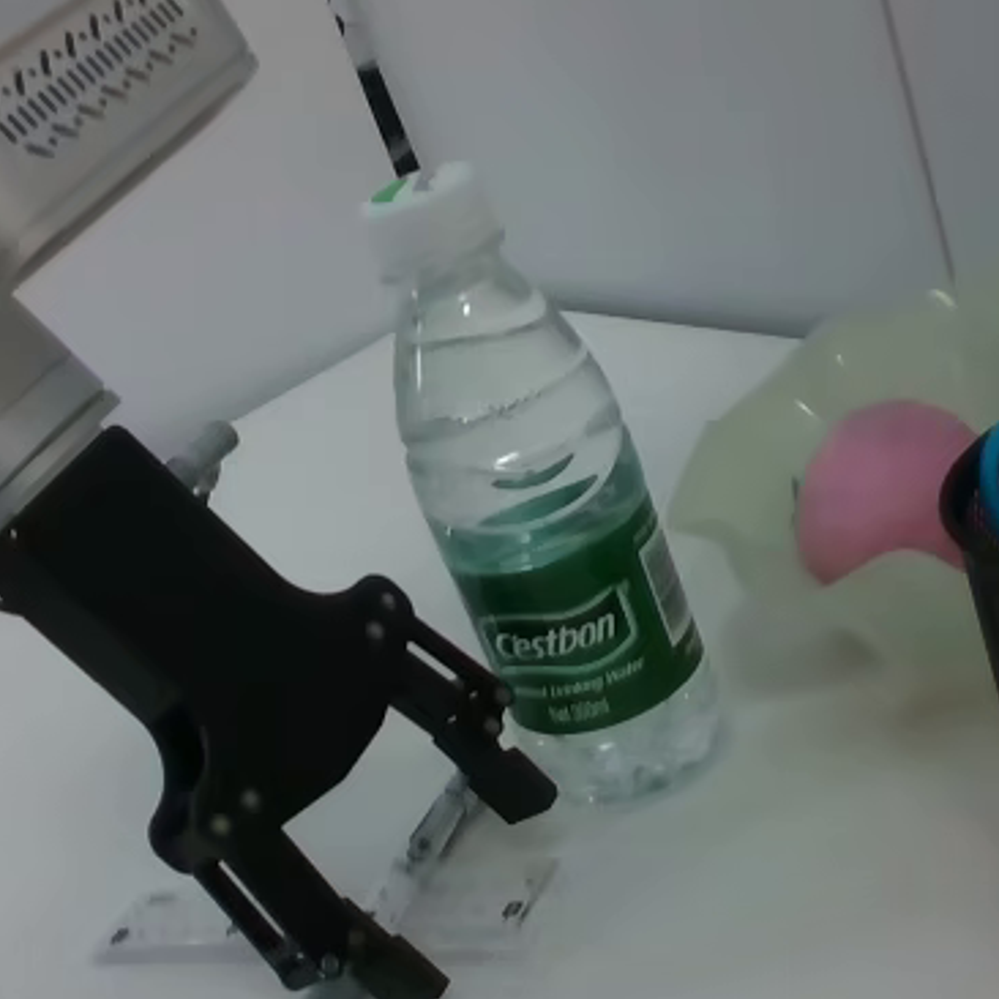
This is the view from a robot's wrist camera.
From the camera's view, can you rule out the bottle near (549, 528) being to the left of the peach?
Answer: no
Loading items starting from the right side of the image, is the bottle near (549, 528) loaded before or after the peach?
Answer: after
